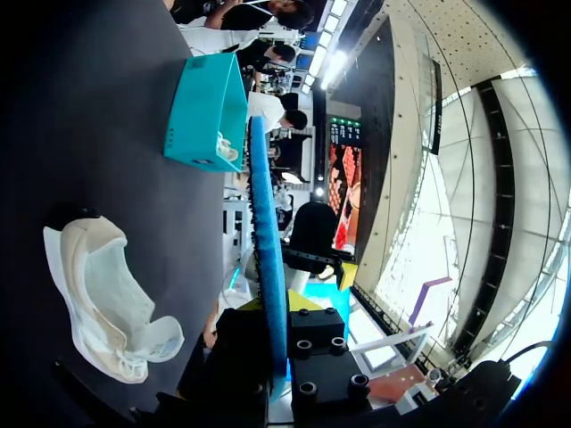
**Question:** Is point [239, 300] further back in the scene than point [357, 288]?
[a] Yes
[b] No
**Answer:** [b]

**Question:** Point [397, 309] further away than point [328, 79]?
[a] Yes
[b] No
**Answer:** [b]

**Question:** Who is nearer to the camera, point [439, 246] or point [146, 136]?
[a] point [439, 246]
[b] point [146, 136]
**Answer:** [b]

